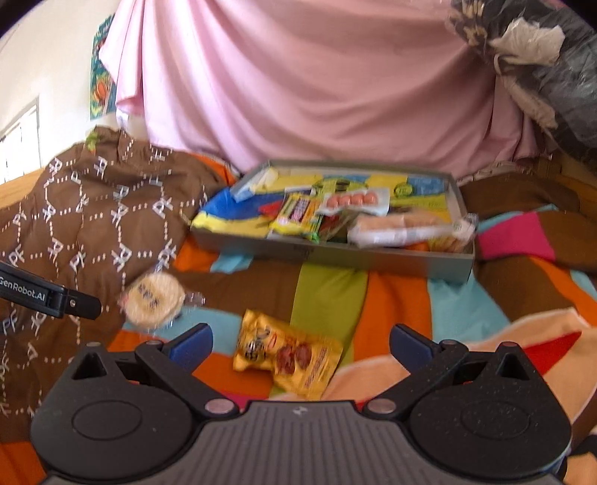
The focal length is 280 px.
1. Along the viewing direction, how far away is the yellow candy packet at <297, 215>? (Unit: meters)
Looks like 0.325 m.
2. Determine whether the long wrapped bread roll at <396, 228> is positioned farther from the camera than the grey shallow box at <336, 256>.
no
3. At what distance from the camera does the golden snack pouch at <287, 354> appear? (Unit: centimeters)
24.4 cm from the camera.
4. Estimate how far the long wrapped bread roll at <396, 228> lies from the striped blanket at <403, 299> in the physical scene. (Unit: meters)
The distance is about 0.070 m.
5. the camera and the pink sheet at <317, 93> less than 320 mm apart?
no
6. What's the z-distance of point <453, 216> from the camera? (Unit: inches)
Approximately 13.6 in.
